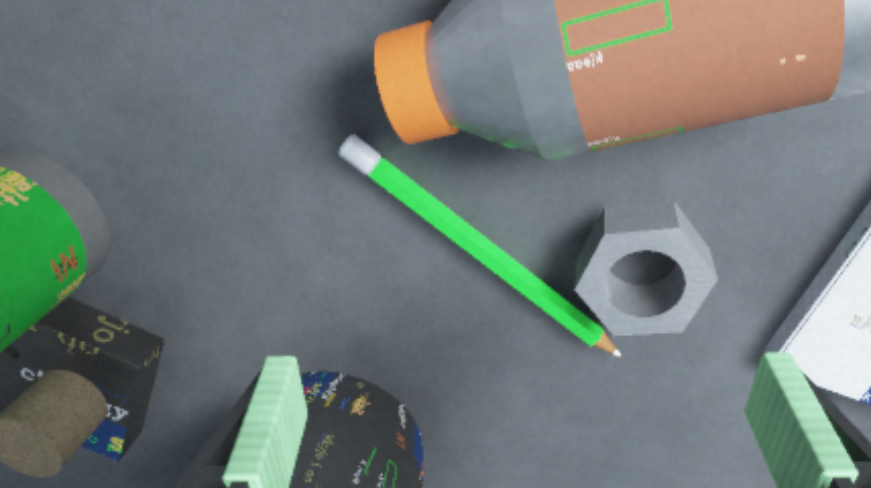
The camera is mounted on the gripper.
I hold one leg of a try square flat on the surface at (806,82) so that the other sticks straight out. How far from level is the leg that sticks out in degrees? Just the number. 53
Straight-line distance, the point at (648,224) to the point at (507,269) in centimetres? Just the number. 5.1
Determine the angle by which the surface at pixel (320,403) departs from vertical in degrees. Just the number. 9
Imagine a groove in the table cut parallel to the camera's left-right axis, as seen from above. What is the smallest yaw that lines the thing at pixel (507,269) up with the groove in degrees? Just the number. 36
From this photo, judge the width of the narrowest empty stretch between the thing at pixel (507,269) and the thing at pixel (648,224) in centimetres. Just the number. 0.9
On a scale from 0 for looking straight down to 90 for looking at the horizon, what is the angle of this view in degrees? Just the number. 31
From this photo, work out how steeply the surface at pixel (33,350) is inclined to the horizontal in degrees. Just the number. 0
